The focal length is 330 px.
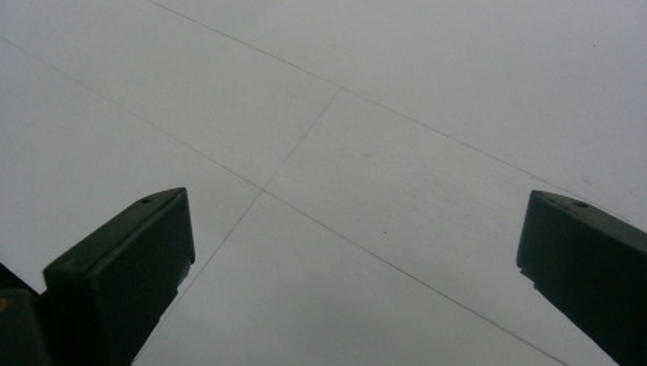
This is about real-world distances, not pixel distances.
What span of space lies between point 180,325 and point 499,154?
8.17 inches

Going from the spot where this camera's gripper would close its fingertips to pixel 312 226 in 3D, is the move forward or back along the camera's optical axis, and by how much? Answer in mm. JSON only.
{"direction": "forward", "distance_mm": 76}

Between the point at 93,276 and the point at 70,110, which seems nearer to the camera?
the point at 93,276

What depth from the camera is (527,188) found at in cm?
19.7

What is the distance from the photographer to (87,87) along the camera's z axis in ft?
0.764

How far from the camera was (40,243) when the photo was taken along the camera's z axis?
0.603ft

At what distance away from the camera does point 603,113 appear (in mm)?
221

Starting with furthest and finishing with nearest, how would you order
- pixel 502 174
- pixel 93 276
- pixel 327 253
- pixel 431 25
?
pixel 431 25 > pixel 502 174 > pixel 327 253 > pixel 93 276

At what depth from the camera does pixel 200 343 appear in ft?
0.532

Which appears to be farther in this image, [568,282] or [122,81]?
[122,81]

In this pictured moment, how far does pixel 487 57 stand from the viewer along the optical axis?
244mm

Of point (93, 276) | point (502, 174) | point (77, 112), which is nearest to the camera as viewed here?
point (93, 276)

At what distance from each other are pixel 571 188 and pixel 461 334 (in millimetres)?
113

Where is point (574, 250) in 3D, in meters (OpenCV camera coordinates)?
(0.056, 0.015, 0.073)

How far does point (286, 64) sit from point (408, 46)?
0.093 meters

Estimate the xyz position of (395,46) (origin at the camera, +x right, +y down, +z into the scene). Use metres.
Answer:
(0.055, -0.103, 0.250)

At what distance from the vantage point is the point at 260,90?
0.231 metres

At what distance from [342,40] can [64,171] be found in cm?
20.8

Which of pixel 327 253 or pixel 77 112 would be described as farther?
pixel 77 112

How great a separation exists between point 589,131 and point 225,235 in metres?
0.239

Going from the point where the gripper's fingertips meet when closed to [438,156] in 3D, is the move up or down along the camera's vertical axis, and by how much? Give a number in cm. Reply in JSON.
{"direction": "up", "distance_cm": 2.3}

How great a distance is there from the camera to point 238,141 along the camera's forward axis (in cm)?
21.3

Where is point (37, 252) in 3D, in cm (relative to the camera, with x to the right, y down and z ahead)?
(-15.8, 3.9, 18.2)

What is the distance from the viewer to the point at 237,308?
0.554ft

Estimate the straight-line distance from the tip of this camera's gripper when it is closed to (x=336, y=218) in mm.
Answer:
79

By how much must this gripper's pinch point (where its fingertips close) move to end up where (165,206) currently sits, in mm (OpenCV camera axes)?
(-48, -1, -30)

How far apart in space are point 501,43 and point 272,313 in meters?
0.250
